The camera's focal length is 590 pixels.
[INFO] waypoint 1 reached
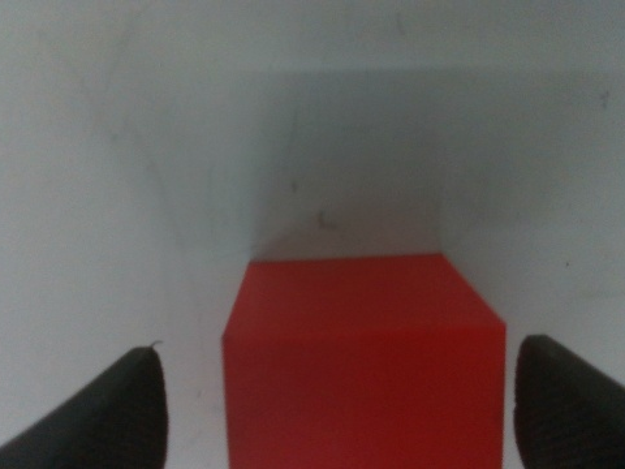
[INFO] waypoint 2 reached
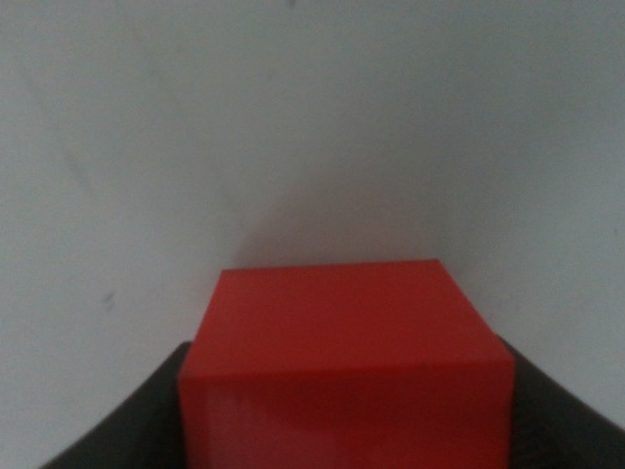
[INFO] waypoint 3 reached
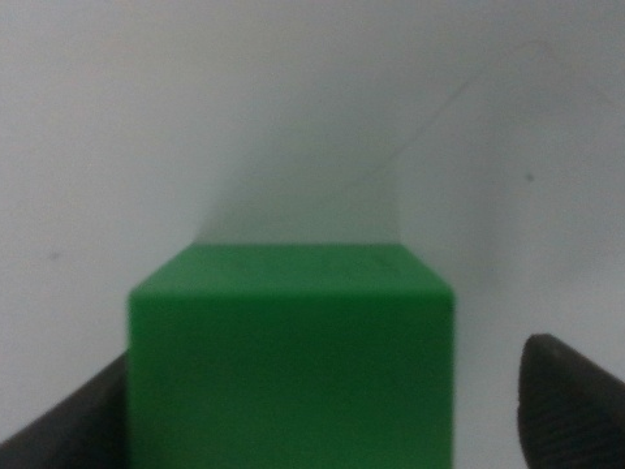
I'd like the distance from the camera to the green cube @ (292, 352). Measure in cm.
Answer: ~9.6 centimeters.
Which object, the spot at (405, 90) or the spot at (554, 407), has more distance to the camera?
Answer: The spot at (405, 90).
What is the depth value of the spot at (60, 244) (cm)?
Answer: ~14.5 centimeters.
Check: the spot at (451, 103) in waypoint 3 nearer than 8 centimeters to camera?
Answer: No.
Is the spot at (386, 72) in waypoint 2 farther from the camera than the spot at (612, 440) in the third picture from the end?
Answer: Yes.
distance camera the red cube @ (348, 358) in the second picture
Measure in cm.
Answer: ~9.7 centimeters.
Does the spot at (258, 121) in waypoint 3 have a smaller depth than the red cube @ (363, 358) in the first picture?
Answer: No.
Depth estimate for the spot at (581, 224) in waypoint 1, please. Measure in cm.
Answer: ~14.6 centimeters.
